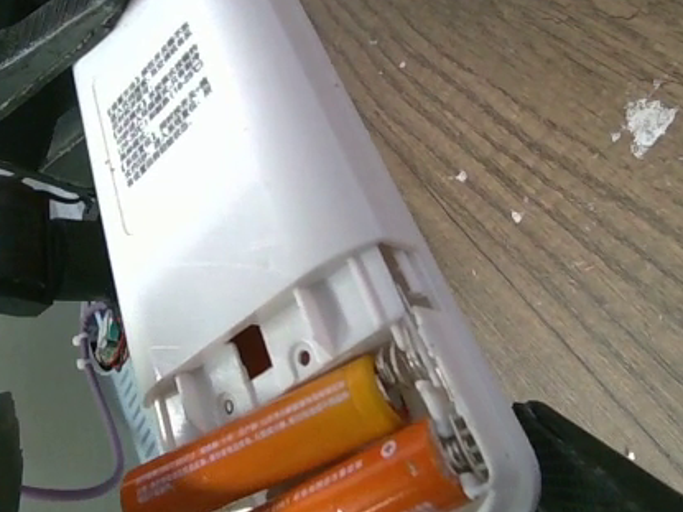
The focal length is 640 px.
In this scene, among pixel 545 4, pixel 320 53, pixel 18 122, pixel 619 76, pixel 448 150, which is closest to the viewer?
pixel 320 53

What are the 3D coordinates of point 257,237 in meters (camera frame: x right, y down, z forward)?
(-0.012, -0.003, 0.091)

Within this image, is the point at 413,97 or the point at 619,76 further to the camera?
the point at 413,97

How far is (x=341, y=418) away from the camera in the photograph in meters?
0.080

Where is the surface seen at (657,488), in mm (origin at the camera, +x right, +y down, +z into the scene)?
(33, 24, 72)

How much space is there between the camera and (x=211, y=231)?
0.097 meters

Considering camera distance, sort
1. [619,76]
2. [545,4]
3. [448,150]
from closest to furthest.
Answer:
[619,76] → [545,4] → [448,150]

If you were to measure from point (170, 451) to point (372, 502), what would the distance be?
0.032 meters

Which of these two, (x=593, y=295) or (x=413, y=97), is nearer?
(x=593, y=295)

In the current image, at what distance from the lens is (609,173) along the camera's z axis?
242 mm

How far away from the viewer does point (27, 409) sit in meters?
0.659

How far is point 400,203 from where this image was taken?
95 millimetres

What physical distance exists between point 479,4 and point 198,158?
8.81 inches

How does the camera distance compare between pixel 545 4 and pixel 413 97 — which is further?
pixel 413 97

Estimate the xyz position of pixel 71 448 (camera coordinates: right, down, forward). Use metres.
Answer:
(-0.243, 0.173, 0.566)

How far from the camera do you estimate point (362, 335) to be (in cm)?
8.2

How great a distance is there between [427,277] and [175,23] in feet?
0.214

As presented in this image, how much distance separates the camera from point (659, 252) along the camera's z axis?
0.229 metres

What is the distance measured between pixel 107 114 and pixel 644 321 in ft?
0.631

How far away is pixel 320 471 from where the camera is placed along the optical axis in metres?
0.084

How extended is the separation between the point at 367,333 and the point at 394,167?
241mm

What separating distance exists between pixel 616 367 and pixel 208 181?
188mm

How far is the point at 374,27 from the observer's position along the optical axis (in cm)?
32.9
